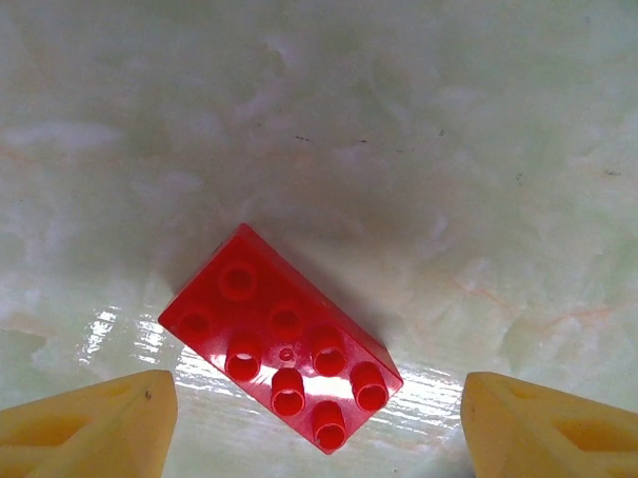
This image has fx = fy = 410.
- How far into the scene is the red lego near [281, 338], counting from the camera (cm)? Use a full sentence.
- Seen from the camera, the red lego near [281, 338] lies at a depth of 10.9 centimeters.
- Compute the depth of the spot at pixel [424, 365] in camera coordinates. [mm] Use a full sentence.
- Seen from the camera, the spot at pixel [424, 365] lies at a depth of 138 millimeters.
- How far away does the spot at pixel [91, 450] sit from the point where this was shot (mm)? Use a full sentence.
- Measured from the camera, the spot at pixel [91, 450] is 61 millimeters away.
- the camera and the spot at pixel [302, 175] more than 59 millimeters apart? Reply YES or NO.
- YES
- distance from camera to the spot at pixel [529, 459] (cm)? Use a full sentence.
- Looking through the camera, the spot at pixel [529, 459] is about 6.6 centimeters away.
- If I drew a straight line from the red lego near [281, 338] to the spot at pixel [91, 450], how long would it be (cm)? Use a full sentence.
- The 3D distance between the red lego near [281, 338] and the spot at pixel [91, 450] comes to 5.4 centimeters.
